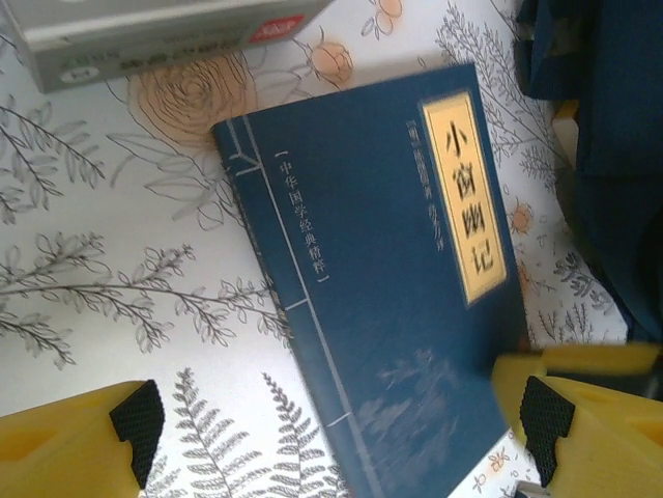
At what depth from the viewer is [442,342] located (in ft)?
0.593

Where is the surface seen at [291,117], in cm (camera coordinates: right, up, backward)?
(-1.5, 4.5, -13.9)

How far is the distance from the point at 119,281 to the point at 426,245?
11.7 cm

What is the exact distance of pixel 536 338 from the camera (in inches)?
9.37

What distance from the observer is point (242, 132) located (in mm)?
132

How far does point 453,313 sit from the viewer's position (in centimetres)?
18.3

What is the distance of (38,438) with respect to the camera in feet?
0.233

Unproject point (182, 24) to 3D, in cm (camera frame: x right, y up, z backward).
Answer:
(-3.9, 5.7, -10.1)

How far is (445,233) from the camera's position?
0.179 metres

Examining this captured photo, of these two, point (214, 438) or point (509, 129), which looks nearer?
point (214, 438)

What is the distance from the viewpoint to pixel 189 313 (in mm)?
132

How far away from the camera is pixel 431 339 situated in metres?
0.177

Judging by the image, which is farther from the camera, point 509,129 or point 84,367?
point 509,129

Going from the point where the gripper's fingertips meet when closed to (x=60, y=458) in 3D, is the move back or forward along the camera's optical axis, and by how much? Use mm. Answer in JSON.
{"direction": "back", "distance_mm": 31}

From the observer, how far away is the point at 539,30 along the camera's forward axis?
0.204 m

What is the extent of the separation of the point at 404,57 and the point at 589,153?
0.366 feet

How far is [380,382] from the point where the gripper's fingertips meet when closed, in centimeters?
7.4

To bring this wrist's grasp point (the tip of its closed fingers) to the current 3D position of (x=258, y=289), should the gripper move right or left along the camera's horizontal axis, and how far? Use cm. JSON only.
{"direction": "left", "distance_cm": 2.9}

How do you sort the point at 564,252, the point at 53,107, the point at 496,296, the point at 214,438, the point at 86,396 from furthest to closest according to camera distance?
the point at 564,252 → the point at 496,296 → the point at 214,438 → the point at 53,107 → the point at 86,396

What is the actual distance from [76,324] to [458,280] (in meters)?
0.148

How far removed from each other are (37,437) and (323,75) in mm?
142

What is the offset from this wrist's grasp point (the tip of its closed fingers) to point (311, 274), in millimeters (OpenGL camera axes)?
(-10, 25, -52)

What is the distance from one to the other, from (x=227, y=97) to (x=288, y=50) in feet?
0.104

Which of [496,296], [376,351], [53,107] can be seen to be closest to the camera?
[53,107]

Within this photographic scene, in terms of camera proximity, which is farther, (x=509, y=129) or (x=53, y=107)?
(x=509, y=129)

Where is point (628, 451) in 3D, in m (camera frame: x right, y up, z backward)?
(0.045, -0.031, -0.061)
